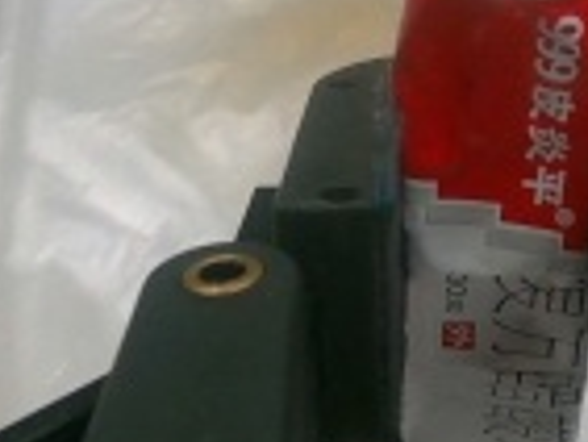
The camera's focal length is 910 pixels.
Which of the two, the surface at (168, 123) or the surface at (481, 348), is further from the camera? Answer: The surface at (168, 123)
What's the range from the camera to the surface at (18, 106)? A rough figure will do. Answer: Around 30 centimeters
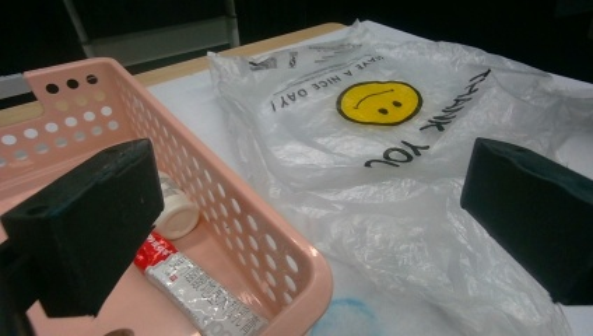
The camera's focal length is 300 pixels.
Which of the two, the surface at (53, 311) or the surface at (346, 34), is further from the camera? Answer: The surface at (346, 34)
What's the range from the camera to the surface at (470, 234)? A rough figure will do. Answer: Around 23 centimeters
